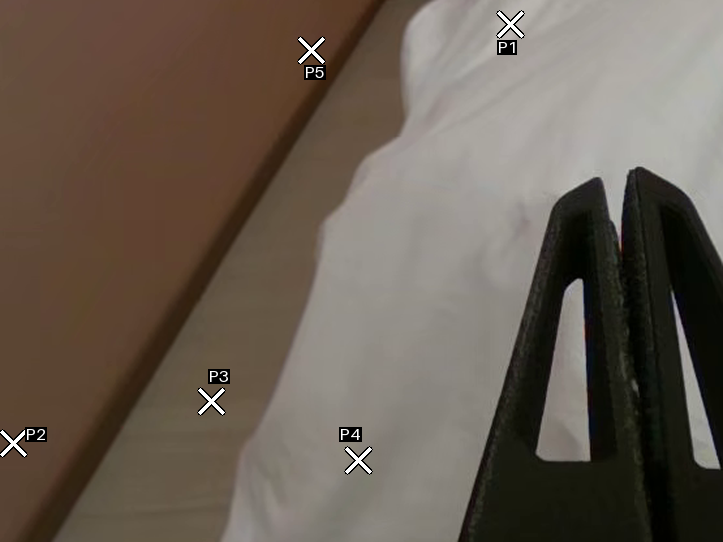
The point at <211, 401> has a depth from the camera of 1.35 metres.
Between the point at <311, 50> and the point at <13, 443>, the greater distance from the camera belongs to the point at <311, 50>.
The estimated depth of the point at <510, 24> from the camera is 0.60 metres.
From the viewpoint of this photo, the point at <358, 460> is 0.53 metres away.
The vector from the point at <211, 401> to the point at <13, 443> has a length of 0.26 metres.
